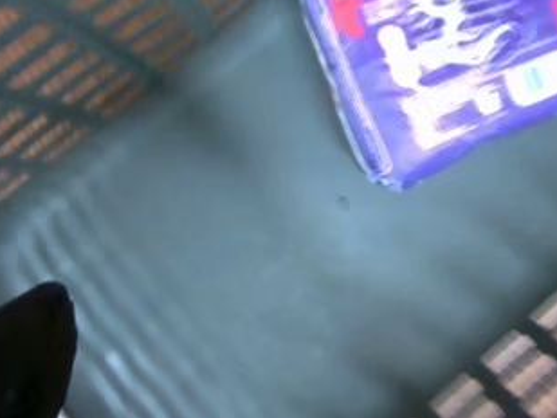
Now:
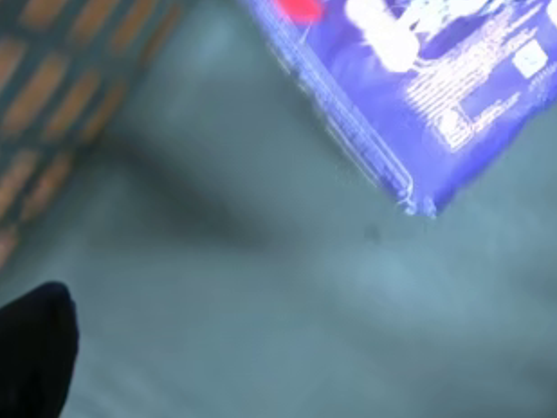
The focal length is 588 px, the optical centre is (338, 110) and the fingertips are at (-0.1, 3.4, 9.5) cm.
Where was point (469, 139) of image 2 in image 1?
[437, 145]
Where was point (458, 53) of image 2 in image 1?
[445, 86]
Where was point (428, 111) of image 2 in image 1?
[415, 119]
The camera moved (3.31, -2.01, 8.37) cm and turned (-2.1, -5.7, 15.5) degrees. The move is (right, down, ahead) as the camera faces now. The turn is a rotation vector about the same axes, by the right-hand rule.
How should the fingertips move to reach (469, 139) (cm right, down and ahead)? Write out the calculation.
In image 1: (437, 145)
Lens distortion: small
Without the rotation = (437, 145) rotated by (2.1, 5.7, -15.5) degrees = (501, 88)
Disparity in y = 88 − 139 = -51 px
Pixels from centre = 88 − 110 = -22 px
Depth = (focal length × move down − pixels from centre × move ahead) / disparity = (588 × (-2.01) − (-22) × 8.37) / (-51) = (-1181.88 − (-184.14)) / (-51) = -997.74 / (-51) = 19.6 cm
Right of the camera = (x − centre x) × depth / focal length = (469 − 338) × 19.6 / 588 = 4.4 cm
Down from the camera = (y − centre y) × depth / focal length = (139 − 110) × 19.6 / 588 = 1.0 cm
Offset = (right, down, depth) − fingertips = (4.4, 1.0, 19.6) − (-0.1, 3.4, 9.5) = (4.5, -2.4, 10.1) cm
Is that point where the fingertips would close? no
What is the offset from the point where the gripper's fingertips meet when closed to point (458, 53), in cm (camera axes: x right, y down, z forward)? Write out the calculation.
In image 1: (445, 86)
Lens distortion: small
Without the rotation = (445, 86) rotated by (2.1, 5.7, -15.5) degrees = (493, 27)
Disparity in x = 493 − 458 = 35 px
Pixels from centre = 493 − 338 = 155 px
Depth = (focal length × move right − pixels from centre × move ahead) / disparity = (588 × 3.31 − 155 × 8.37) / 35 = (1946.28 − 1297.35) / 35 = 648.93 / 35 = 18.5 cm
Right of the camera = (x − centre x) × depth / focal length = (458 − 338) × 18.5 / 588 = 3.8 cm
Down from the camera = (y − centre y) × depth / focal length = (53 − 110) × 18.5 / 588 = -1.8 cm
Offset = (right, down, depth) − fingertips = (3.8, -1.8, 18.5) − (-0.1, 3.4, 9.5) = (3.9, -5.2, 9.0) cm
Is that point where the fingertips would close? no
